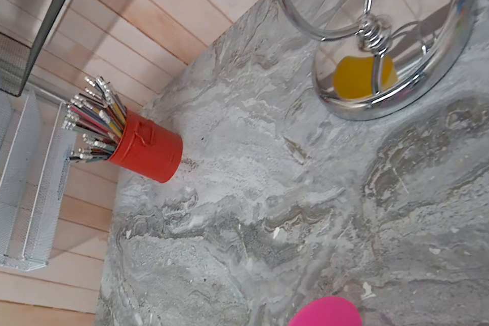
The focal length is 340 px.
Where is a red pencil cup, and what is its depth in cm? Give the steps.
Position in the image: (148, 154)
Opposite edges: (122, 137), (180, 160)
Apparent size = √((180 − 122)² + (160 − 137)²) = 62 px
Actual size ≈ 10.8 cm
Depth = focal length × actual size / apparent size = 340 × 10.8 / 62 = 59.2 cm
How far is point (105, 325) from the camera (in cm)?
66.9
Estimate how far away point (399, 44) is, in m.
0.306
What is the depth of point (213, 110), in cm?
56.3
